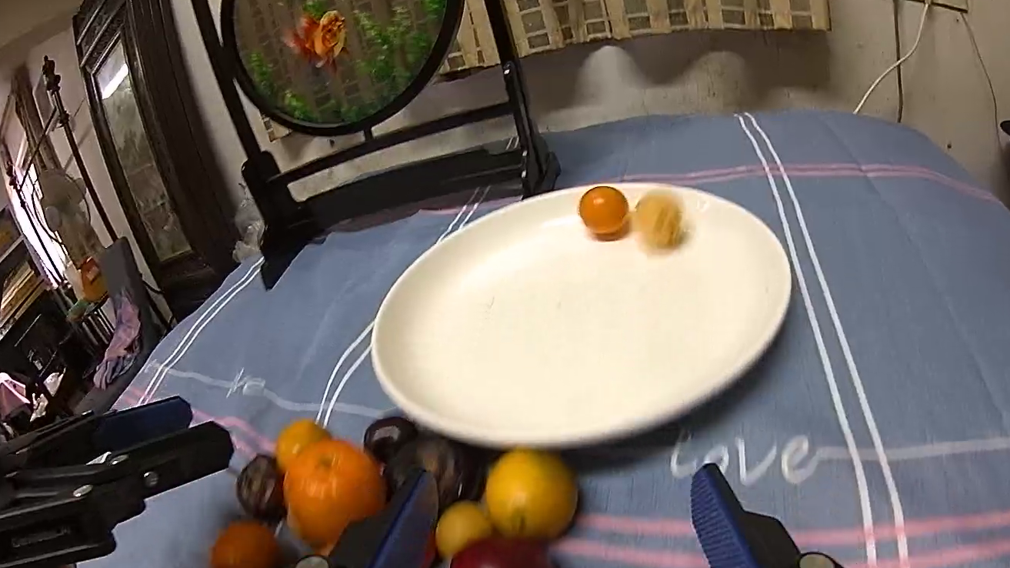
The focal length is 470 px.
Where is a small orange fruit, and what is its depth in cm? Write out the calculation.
Location: (602, 210)
Opposite edges: (604, 185), (604, 240)
Apparent size = 240 - 185 = 55 px
Actual size: about 4.1 cm
Depth = focal length * actual size / apparent size = 470 * 4.1 / 55 = 35.0 cm
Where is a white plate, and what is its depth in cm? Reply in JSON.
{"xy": [574, 342], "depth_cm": 27.5}
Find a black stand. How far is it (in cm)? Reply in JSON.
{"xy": [407, 181], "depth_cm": 46.5}
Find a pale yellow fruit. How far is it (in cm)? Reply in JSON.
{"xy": [658, 218], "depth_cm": 31.4}
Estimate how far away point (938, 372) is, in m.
0.185
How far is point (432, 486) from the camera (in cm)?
11.4
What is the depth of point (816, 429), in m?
0.191
